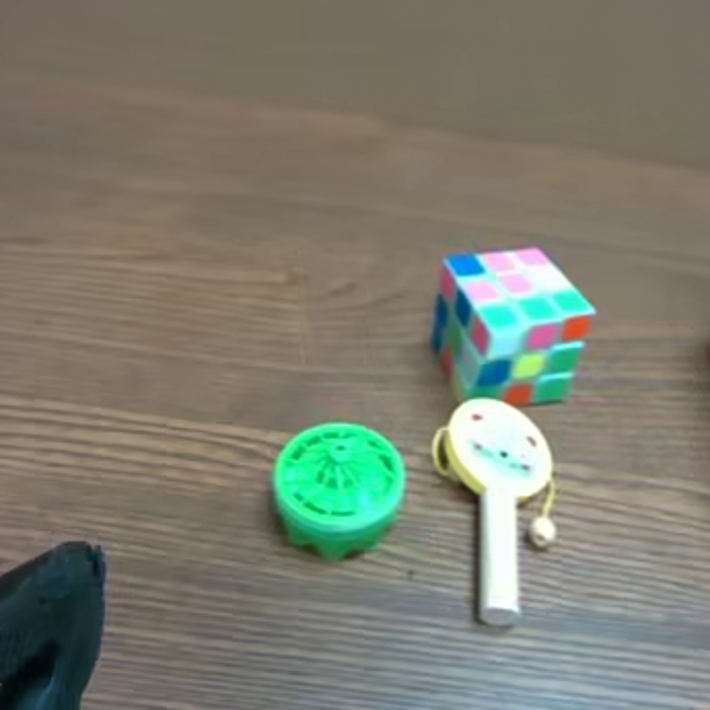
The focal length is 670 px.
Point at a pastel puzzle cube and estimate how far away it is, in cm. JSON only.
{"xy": [515, 315], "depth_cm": 30.3}
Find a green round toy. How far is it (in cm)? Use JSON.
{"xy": [340, 476], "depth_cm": 26.4}
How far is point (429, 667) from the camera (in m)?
0.235
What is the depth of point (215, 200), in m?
0.450
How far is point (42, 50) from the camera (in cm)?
56.9
